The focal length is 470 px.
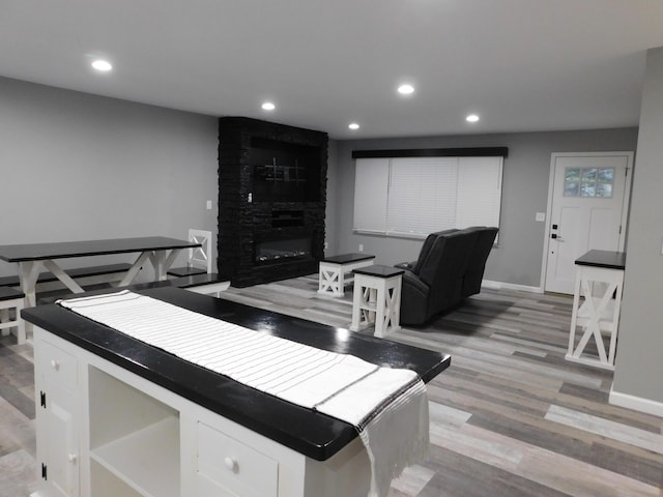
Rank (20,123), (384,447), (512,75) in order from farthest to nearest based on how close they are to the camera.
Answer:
(20,123), (512,75), (384,447)

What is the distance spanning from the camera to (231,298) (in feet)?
18.3

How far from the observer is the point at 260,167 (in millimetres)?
6684

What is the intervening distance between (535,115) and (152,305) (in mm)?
4812

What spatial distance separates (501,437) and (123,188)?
15.2ft

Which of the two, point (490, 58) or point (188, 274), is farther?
point (188, 274)

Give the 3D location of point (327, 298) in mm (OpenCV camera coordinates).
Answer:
(-45, 624, 5867)

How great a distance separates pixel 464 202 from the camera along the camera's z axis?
7.16 m

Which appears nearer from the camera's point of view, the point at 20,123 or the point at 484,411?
the point at 484,411

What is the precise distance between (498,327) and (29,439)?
406 cm

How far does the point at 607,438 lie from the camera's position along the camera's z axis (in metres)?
2.70

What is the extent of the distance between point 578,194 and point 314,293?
378 centimetres

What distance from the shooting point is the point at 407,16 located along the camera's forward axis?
2.49 metres

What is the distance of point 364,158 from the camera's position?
8062mm

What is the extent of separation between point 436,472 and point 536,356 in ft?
6.94

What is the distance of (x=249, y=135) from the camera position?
6.23 m

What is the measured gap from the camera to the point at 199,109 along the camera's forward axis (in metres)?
5.63

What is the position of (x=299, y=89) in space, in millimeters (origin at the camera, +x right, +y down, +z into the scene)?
(-295, -1484, 4410)

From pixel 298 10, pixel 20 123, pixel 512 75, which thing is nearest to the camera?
pixel 298 10

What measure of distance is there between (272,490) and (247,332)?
0.70 m

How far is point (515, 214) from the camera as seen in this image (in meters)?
6.79

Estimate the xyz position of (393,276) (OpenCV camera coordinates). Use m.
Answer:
(0.58, 0.27, 4.45)
